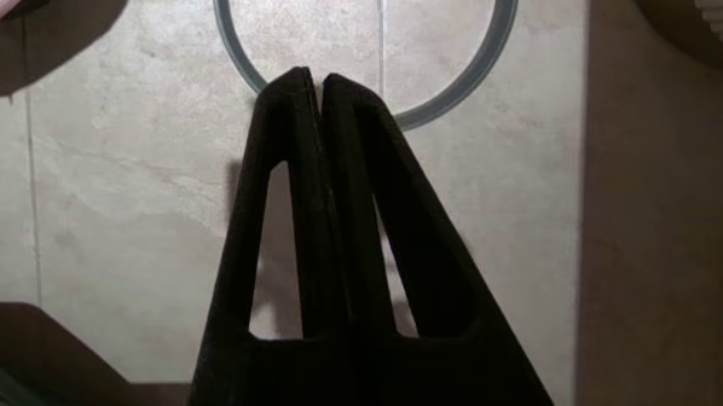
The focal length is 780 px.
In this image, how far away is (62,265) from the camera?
26.61 inches

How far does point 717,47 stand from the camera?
0.628 m

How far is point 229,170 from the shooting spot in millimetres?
671

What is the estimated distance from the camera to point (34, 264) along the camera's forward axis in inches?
26.49

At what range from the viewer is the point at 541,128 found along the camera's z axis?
2.297ft

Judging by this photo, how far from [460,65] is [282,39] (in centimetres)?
15.4

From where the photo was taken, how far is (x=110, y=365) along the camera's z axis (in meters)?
0.704

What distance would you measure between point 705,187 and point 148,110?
496 mm

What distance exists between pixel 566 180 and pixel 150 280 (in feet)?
1.245

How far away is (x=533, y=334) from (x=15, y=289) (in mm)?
471

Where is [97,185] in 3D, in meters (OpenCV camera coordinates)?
(-0.233, -0.015, 0.663)

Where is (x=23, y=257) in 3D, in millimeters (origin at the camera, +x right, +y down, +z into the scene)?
(-303, 50, 670)

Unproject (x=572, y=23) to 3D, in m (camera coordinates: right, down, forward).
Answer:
(0.177, -0.154, 0.681)

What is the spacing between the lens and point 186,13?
63.9 centimetres

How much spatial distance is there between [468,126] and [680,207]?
8.05 inches

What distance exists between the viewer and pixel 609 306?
74.7 cm

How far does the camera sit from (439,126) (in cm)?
68.8

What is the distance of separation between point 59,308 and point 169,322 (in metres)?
0.100
